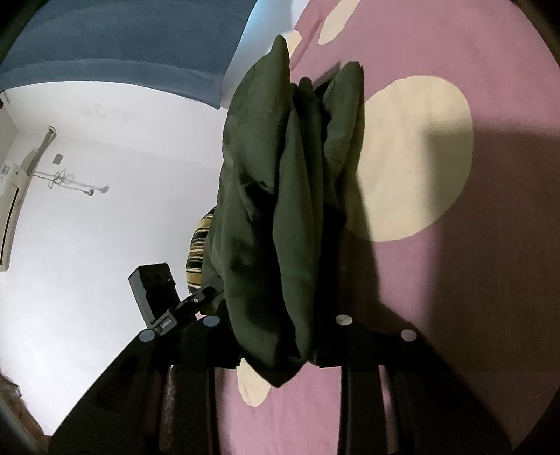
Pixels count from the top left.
How far does the camera sit from the spot at <121, 141>? 108.0 centimetres.
What is the distance between the spot at <355, 296> and the spot at <121, 141>, measured point to point? 160.2 centimetres.
Which is nearest the camera out of the spot at <355, 296> and the spot at <180, 148>? The spot at <355, 296>.
